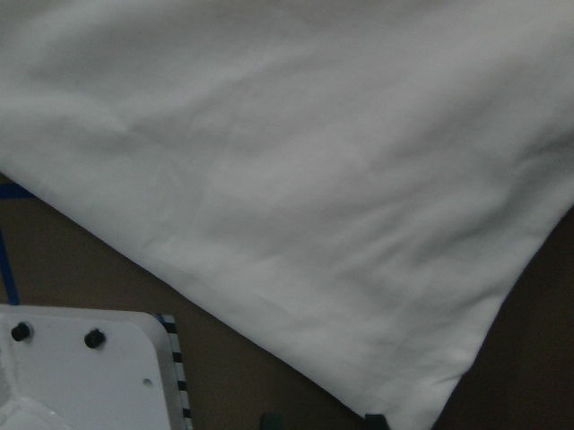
Which is closest to the camera between pixel x=466, y=305 and pixel x=99, y=347?

pixel x=466, y=305

How far off is pixel x=416, y=175 from whoever took this picture? Answer in cm. Roughly is fine. Just the number.

18

What is the true 3D distance from pixel x=99, y=347 to pixel x=395, y=169? Answer in cm. Roughly is fine. Just the number.

21

what is distance between pixel x=466, y=305 and pixel x=35, y=171
Answer in cm. Roughly is fine. Just the number.

24

